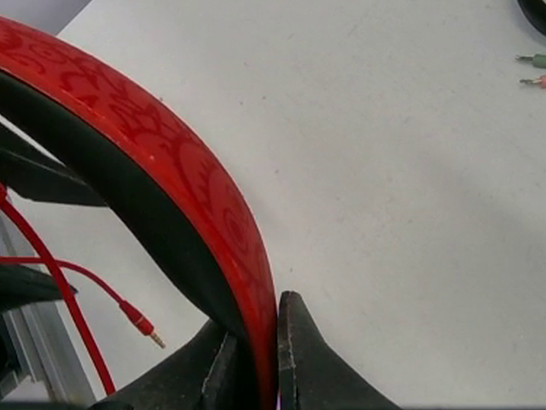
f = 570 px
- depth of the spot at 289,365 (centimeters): 10
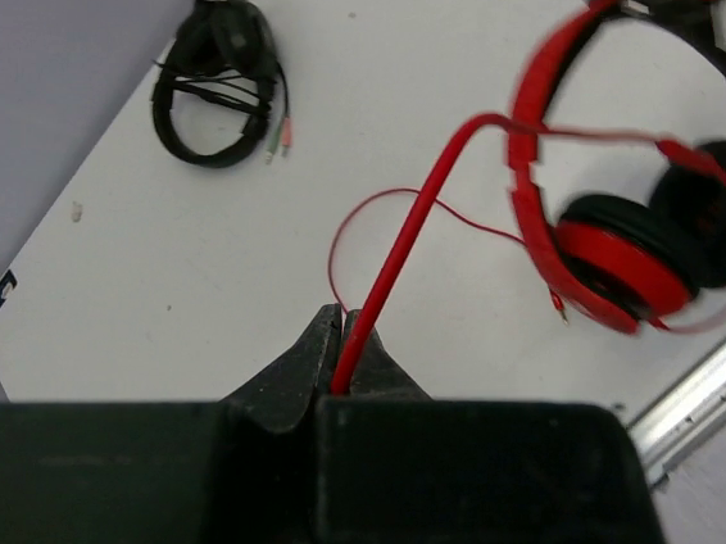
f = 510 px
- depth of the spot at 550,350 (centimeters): 43
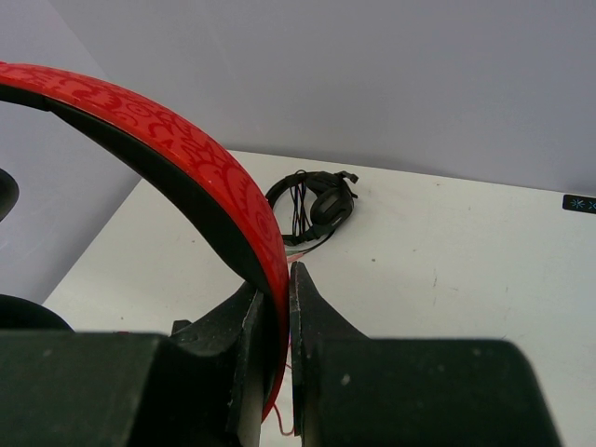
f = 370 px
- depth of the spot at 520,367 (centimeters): 3
